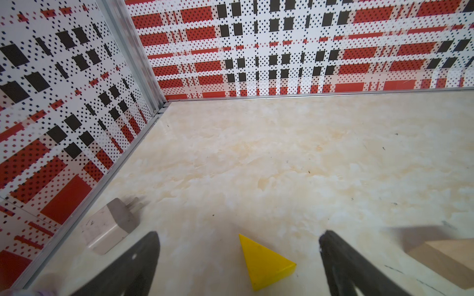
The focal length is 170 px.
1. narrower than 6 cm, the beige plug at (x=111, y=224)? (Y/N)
Y
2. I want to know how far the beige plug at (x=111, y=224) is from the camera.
around 18.8 cm
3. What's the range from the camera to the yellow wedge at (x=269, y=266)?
around 14.2 cm
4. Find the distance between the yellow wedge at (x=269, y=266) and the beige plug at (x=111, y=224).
around 17.7 cm
